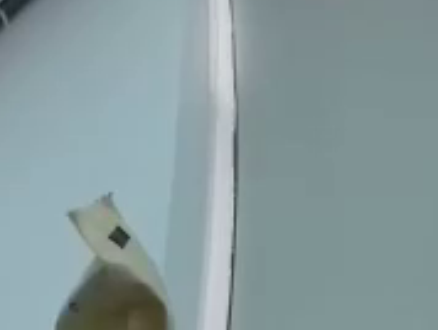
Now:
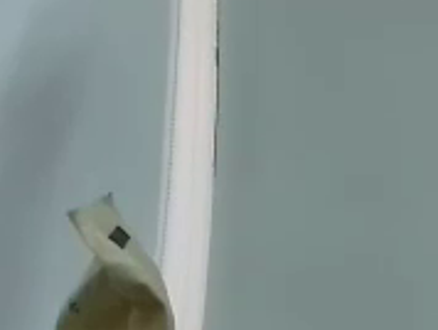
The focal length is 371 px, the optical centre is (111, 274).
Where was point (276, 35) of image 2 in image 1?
[275, 266]
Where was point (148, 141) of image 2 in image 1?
out of view
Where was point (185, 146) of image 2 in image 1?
out of view
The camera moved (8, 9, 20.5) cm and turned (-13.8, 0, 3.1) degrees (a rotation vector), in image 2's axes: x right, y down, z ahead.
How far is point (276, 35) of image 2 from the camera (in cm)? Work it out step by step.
Same point in image 1: (275, 266)
Lens distortion: too large to triangulate
Depth by eye ≈ 33.1 cm
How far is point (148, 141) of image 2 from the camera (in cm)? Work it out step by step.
Same point in image 1: out of view, so can't triangulate
Depth by eye ≈ 32.9 cm
